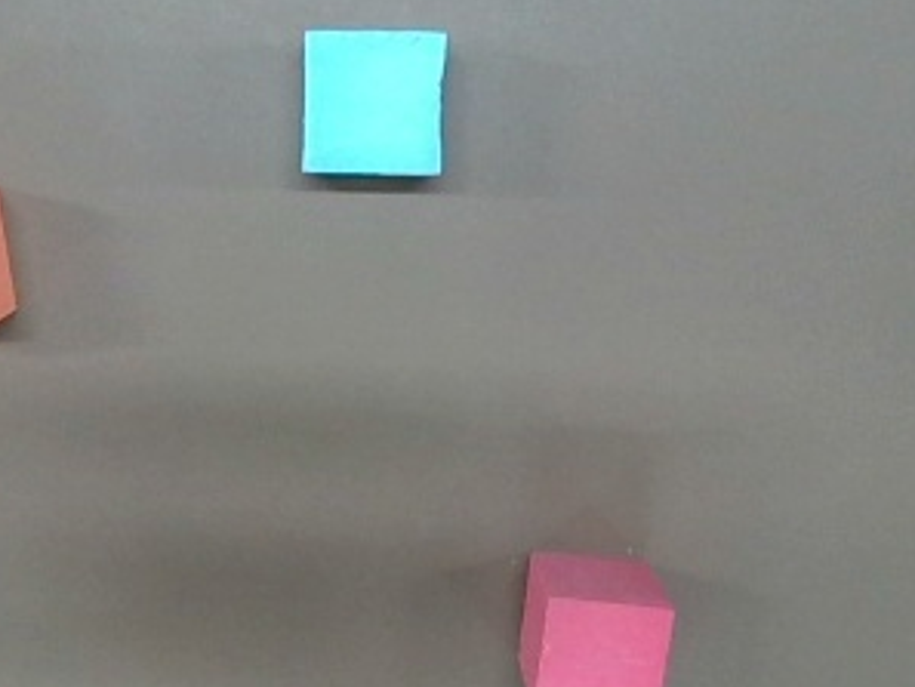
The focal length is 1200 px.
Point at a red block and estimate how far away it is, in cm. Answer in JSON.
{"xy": [596, 611], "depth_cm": 54.7}
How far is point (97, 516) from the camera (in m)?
0.606
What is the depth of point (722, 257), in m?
0.569
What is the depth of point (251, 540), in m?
0.605
